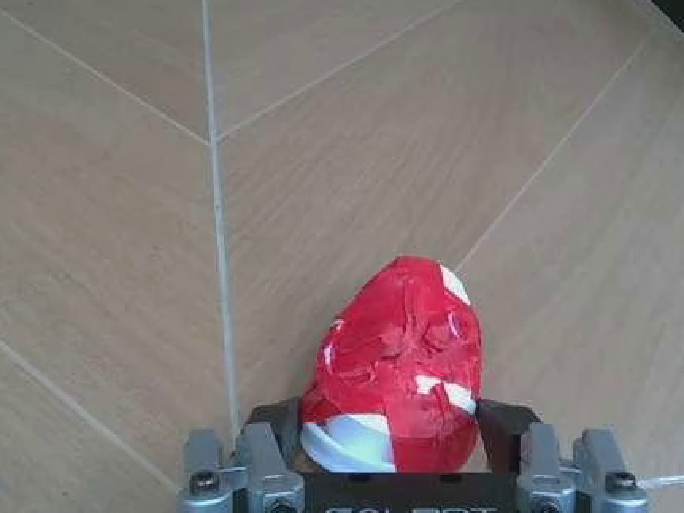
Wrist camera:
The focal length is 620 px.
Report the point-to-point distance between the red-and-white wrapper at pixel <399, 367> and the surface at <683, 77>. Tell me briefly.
Straight line: 449 millimetres.
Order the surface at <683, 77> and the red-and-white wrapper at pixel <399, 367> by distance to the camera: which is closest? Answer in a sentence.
The red-and-white wrapper at pixel <399, 367> is in front.
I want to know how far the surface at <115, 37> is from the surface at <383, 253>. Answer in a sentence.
The distance is about 215 millimetres.
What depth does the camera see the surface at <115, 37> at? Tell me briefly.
Close to 374 millimetres.
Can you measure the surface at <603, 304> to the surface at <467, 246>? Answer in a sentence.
The distance is about 73 millimetres.
